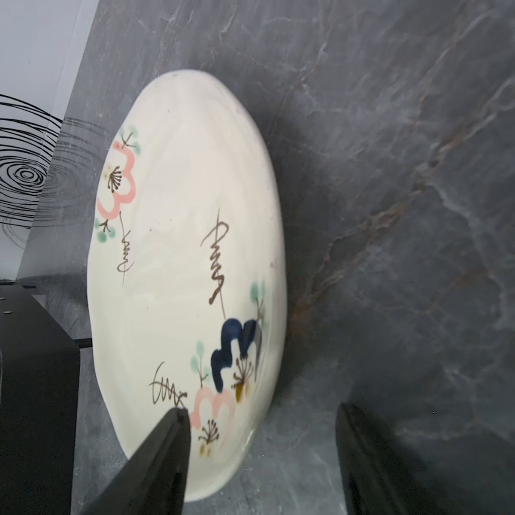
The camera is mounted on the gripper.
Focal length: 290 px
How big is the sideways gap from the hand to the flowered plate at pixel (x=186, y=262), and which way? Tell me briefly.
It's 38 millimetres left.
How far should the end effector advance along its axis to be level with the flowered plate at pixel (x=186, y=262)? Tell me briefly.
It's 75 millimetres.
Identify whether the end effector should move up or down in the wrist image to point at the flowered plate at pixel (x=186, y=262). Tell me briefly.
Move the hand up.
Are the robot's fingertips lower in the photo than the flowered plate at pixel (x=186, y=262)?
Yes.
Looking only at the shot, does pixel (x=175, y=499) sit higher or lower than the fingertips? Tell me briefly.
Pixel (x=175, y=499) is lower in the shot.
